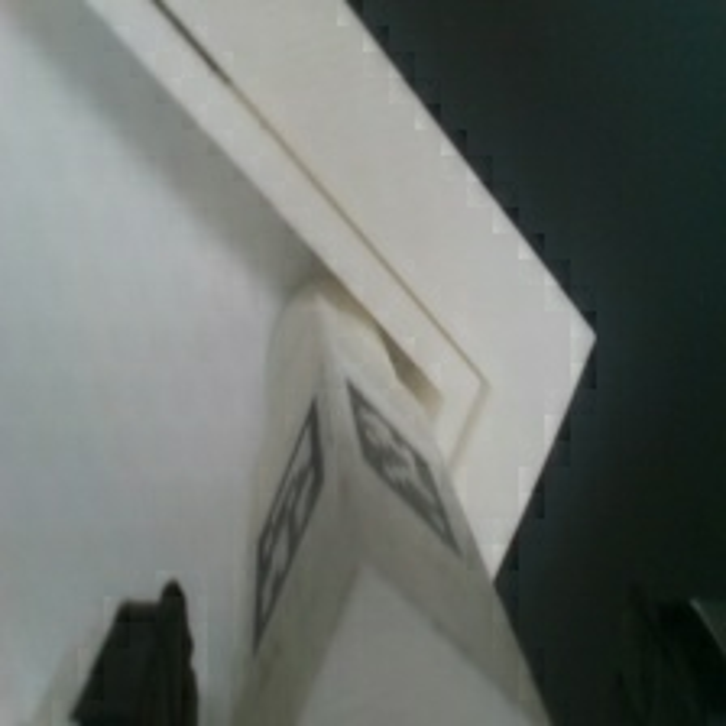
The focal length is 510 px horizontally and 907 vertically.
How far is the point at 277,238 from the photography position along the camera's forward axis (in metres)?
0.133

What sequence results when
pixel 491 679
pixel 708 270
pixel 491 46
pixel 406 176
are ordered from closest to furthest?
pixel 491 679
pixel 406 176
pixel 491 46
pixel 708 270

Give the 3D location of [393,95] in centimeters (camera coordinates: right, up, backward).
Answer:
(0.5, 3.1, -10.6)

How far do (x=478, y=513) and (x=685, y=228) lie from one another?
8.7cm

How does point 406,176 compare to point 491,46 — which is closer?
point 406,176

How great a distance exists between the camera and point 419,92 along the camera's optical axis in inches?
5.32

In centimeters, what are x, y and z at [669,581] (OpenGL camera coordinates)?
(10.6, -4.5, -18.1)

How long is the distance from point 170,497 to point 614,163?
137mm

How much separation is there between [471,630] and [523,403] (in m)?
0.064

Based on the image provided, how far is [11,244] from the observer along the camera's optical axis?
12.3cm

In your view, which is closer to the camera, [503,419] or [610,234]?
[503,419]

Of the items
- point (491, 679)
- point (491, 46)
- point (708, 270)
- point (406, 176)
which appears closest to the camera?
point (491, 679)

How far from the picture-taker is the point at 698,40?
146 millimetres

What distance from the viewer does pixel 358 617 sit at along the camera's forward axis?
5.8 cm

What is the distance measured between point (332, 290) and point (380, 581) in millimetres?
69

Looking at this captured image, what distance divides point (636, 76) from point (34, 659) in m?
0.193

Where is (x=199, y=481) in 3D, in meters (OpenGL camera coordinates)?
(-0.047, -0.019, -0.142)

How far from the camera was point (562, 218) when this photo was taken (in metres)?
0.149

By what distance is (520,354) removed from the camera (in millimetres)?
122

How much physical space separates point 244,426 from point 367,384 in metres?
0.063

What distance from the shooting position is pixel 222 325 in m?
0.135

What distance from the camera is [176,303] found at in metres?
0.132

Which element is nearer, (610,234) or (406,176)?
(406,176)
